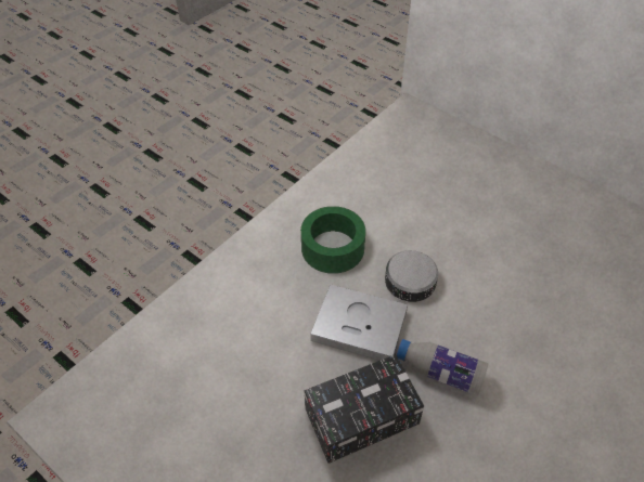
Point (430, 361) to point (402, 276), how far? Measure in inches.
6.2
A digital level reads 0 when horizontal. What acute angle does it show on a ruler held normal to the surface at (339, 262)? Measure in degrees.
0
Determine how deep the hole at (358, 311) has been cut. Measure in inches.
0.2
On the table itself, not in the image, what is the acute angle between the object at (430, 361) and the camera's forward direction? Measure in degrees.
66
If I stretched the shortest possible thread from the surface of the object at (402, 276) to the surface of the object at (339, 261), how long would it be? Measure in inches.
1.9
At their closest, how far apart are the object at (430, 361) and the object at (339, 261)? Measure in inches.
6.6
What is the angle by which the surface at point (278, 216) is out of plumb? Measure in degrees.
90
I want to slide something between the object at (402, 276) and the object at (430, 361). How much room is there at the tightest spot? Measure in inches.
3.3
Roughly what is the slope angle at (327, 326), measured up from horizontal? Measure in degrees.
0
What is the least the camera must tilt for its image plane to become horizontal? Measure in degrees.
39
